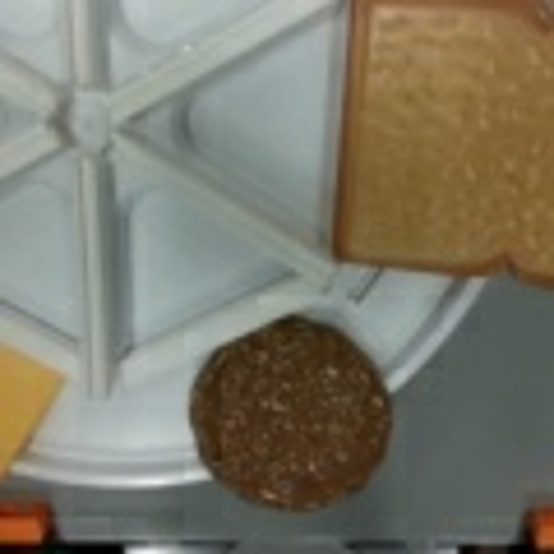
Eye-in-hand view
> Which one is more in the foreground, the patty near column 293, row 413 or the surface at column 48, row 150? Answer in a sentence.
When the patty near column 293, row 413 and the surface at column 48, row 150 are compared by distance to the camera, the closer is the surface at column 48, row 150.
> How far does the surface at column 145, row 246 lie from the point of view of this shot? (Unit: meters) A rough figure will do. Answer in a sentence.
The surface at column 145, row 246 lies at roughly 0.24 metres from the camera.
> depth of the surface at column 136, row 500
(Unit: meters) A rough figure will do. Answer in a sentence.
The camera sees the surface at column 136, row 500 at a depth of 0.39 metres.
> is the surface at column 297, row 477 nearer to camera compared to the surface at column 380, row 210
No
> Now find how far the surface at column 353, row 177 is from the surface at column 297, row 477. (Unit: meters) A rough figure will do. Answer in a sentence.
A straight line from the surface at column 297, row 477 to the surface at column 353, row 177 would be 0.11 metres long.
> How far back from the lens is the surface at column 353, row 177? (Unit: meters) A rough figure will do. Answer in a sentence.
From the look of it, the surface at column 353, row 177 is 0.22 metres from the camera.
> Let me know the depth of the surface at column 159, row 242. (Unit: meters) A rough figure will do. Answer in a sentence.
In camera coordinates, the surface at column 159, row 242 has a depth of 0.24 metres.
